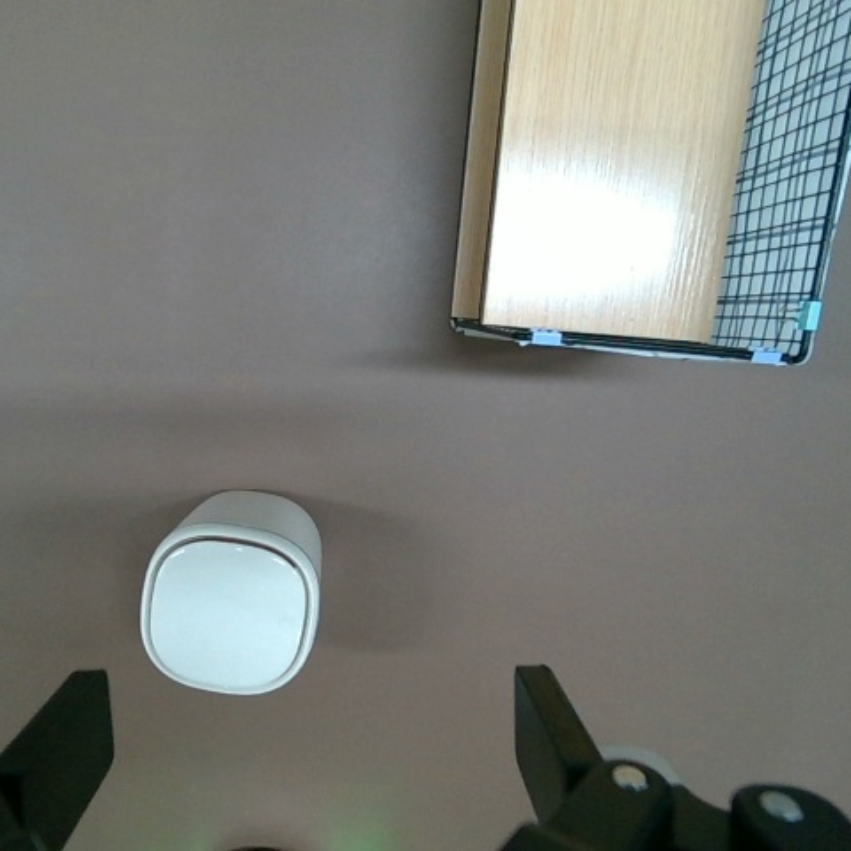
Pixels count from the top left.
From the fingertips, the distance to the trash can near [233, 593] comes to 37.2 centimetres.
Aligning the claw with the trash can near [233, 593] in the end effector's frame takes 8.9 centimetres to the left and 11.5 centimetres down.
